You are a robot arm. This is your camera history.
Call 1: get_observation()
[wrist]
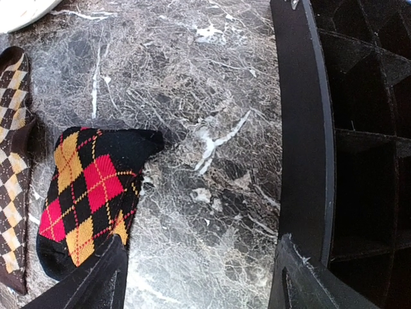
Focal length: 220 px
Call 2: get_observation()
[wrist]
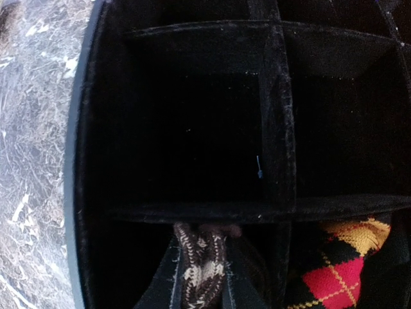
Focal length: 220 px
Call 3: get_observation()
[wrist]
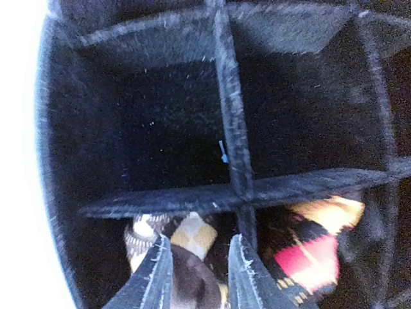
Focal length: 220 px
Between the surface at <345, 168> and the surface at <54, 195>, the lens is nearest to the surface at <54, 195>.
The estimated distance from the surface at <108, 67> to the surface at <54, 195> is 85 millimetres.
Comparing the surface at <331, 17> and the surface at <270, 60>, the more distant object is the surface at <270, 60>.
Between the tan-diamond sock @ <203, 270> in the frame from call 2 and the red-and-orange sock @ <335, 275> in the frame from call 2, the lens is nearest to the tan-diamond sock.
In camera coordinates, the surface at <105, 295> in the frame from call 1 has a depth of 67 millimetres.
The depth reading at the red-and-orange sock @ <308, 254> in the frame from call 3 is 93 millimetres.
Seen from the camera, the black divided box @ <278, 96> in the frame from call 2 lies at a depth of 88 millimetres.
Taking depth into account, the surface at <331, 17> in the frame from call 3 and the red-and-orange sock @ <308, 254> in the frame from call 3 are 122 millimetres apart.
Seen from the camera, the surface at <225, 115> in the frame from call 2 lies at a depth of 137 millimetres.
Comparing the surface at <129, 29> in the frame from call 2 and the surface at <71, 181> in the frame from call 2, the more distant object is the surface at <129, 29> in the frame from call 2.
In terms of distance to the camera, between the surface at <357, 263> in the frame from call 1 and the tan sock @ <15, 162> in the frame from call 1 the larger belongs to the tan sock @ <15, 162> in the frame from call 1.
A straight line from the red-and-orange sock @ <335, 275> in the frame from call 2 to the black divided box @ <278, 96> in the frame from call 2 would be 90 millimetres long.
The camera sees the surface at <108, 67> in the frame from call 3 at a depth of 122 millimetres.
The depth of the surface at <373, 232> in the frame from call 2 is 84 millimetres.
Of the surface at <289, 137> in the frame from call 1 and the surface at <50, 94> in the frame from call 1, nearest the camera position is the surface at <289, 137> in the frame from call 1.
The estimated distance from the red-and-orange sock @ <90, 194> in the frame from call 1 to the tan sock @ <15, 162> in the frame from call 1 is 114 millimetres.
